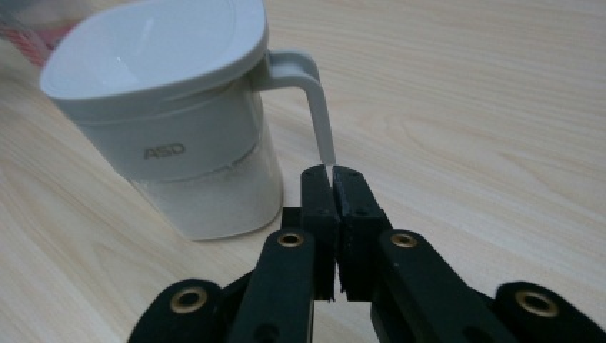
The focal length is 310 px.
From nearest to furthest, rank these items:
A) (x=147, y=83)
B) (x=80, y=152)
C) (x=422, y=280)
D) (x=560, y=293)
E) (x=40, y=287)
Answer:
1. (x=422, y=280)
2. (x=147, y=83)
3. (x=560, y=293)
4. (x=40, y=287)
5. (x=80, y=152)

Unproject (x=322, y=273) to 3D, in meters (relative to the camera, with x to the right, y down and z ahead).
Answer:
(0.005, 0.027, 0.081)

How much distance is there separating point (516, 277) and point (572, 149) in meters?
0.11

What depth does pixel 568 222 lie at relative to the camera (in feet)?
0.58

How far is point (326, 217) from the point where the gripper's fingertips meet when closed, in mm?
34

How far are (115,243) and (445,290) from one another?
0.679 ft

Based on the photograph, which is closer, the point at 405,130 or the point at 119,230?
the point at 119,230

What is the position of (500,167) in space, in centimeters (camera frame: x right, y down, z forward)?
(13.1, -0.2, 20.3)

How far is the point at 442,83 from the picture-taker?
0.26 m

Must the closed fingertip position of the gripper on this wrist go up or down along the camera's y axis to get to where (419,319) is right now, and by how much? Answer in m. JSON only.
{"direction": "down", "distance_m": 0.018}

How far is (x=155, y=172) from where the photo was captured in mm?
134

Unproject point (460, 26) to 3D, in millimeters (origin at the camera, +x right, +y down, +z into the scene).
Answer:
(161, -147, 313)

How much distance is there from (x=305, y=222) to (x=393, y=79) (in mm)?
228

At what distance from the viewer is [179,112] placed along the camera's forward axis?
112 millimetres

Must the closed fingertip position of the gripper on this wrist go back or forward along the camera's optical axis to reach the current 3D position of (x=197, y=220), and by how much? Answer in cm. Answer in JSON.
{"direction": "forward", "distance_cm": 5.8}

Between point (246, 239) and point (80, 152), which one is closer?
point (246, 239)

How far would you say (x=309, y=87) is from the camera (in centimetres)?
14.2

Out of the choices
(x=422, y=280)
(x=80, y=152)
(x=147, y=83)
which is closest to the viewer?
(x=422, y=280)

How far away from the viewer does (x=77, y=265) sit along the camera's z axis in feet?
0.63

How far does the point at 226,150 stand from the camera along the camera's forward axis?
0.14 m

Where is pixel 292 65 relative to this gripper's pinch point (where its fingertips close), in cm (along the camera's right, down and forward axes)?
(-1.4, -5.5, 3.0)

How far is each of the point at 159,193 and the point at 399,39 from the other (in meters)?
0.27

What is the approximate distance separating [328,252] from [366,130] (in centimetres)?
17.1

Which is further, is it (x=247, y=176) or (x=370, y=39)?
(x=370, y=39)

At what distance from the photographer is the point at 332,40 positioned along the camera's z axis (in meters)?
0.32

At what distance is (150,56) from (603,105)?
301mm

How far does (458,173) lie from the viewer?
20.4 centimetres
